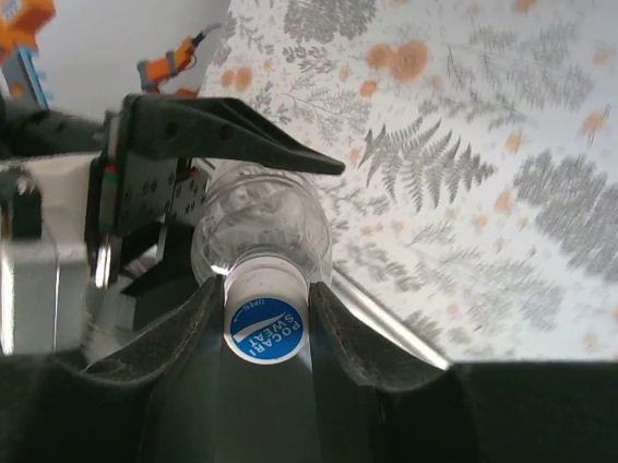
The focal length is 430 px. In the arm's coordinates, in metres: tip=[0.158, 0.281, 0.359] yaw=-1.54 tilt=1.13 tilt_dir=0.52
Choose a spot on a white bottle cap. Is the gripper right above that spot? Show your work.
White bottle cap: pixel (264, 328)
Spot straight below the gripper: (267, 287)
Gap right in the image ≈ 0.007 m
Gap up in the image ≈ -0.012 m
Image right, in the arm's axes = (cos(yaw), sin(yaw)) = (cos(-1.54), sin(-1.54)) = (0.031, -1.000)
Image up, in the arm's axes = (-sin(yaw), cos(yaw)) = (1.000, 0.031)
Move = gap right * image right + gap up * image up = 0.007 * (0.031, -1.000) + (-0.012) * (1.000, 0.031) = (-0.012, -0.007) m
Goal = tip + move = (0.158, 0.281) + (-0.012, -0.007) = (0.146, 0.274) m
Length of the move = sqrt((-0.012)^2 + (-0.007)^2) = 0.014 m
Lined up (within 0.02 m)? 0.014 < 0.02, so yes
